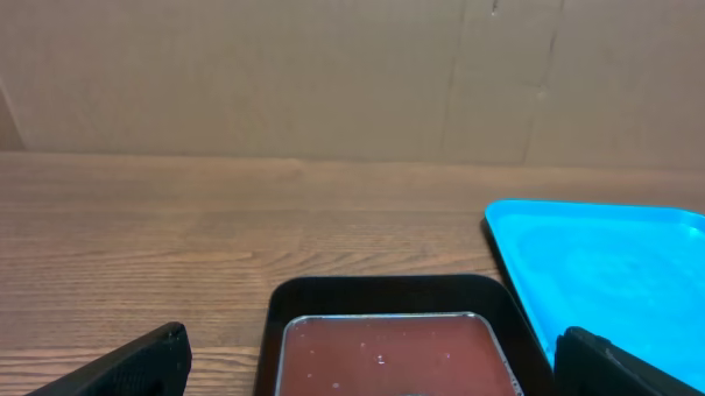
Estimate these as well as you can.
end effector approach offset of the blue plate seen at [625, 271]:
10.2 in
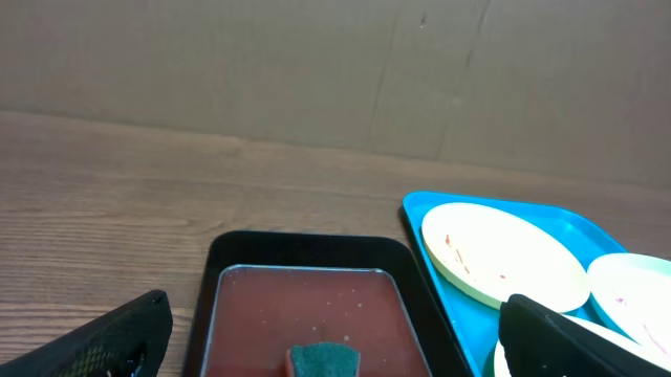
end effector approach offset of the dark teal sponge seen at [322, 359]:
3.4 in
